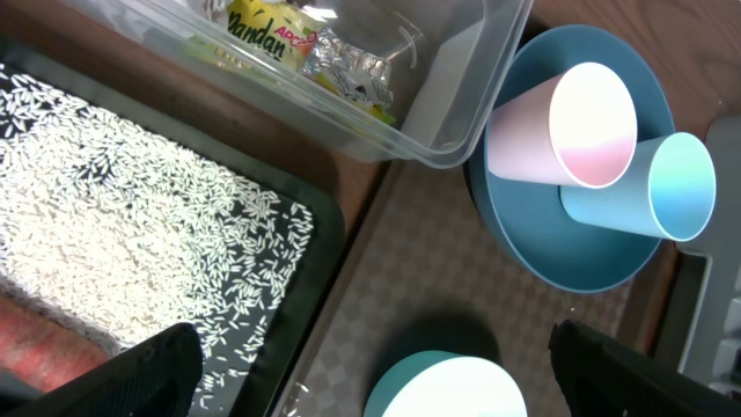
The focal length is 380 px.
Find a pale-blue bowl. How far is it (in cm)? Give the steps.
Pixel: (450, 392)
Edges: (378, 383), (515, 383)
Size in the image = 515 - 378 = 137 px
True size ≈ 9.4 cm
Depth = focal length × true size / size in the image = 380 × 9.4 / 137 = 26.1 cm
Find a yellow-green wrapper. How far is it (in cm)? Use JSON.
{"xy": [272, 42], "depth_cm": 23.4}
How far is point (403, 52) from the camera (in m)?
0.280
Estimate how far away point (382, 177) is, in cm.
27.6
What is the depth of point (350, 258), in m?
0.263
